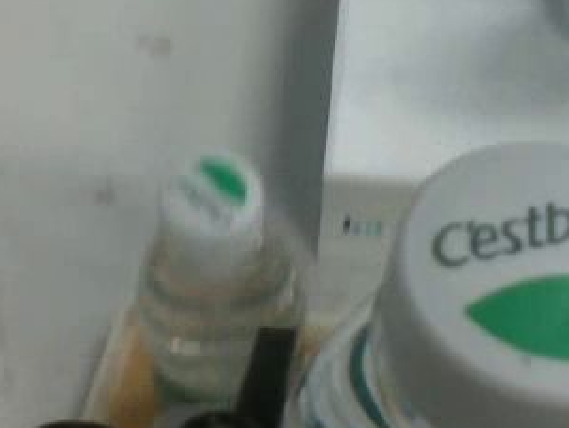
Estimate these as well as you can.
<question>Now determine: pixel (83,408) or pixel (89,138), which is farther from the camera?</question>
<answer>pixel (89,138)</answer>
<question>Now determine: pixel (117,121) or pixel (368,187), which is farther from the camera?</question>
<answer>pixel (117,121)</answer>
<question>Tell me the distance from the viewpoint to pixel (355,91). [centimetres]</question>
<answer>58.0</answer>
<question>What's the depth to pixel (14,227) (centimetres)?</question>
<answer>54.3</answer>
